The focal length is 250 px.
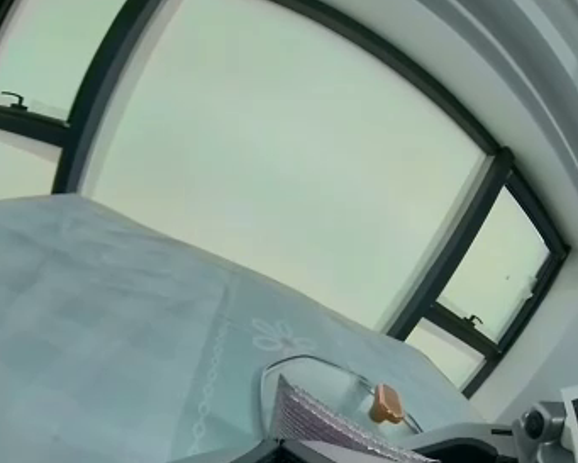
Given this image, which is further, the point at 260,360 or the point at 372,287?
the point at 372,287

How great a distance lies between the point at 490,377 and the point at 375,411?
177.6cm

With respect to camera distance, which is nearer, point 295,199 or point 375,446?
point 375,446

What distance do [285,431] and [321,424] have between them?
3.3 cm

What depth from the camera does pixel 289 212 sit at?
110.8cm

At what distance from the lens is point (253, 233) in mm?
1101

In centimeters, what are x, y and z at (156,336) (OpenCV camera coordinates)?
(-16.3, 12.1, 27.0)

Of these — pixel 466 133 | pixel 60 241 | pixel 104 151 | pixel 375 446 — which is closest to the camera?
pixel 375 446

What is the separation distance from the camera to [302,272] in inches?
45.18

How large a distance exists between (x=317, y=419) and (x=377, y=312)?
3.946ft

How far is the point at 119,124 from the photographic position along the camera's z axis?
978 mm

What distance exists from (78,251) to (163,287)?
0.540 feet

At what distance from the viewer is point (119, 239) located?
50.2 centimetres

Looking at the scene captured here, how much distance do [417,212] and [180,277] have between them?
109.4cm

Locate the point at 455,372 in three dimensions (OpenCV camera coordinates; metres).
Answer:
(1.116, 0.845, 1.336)

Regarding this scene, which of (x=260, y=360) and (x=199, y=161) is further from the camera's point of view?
(x=199, y=161)

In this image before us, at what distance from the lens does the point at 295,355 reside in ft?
1.264

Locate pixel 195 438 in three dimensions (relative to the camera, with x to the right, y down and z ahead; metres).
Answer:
(-0.081, 0.170, 0.160)

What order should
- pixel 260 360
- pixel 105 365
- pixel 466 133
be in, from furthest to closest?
pixel 466 133 > pixel 260 360 > pixel 105 365

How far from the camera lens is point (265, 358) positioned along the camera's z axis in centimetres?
34.0

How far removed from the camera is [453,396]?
58.2cm

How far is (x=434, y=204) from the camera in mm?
1184

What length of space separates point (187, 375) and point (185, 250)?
18.18 inches
